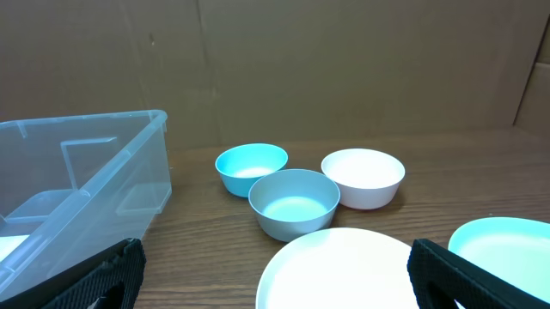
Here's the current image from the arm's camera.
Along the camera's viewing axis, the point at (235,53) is 22 inches out.
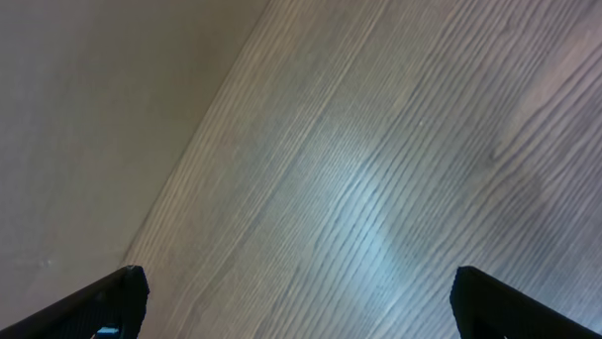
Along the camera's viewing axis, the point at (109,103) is 14 inches out.
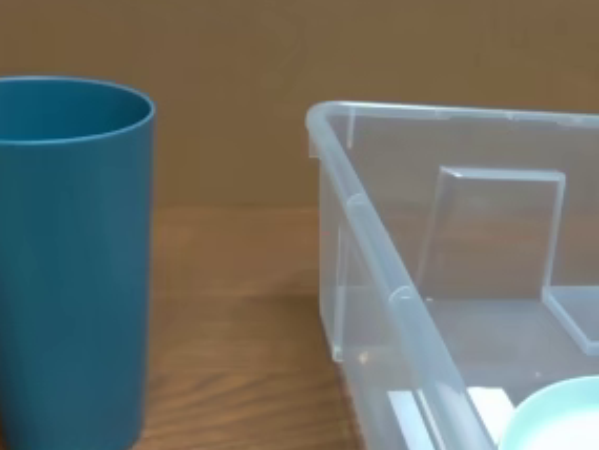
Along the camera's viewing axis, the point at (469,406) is 7 inches out.
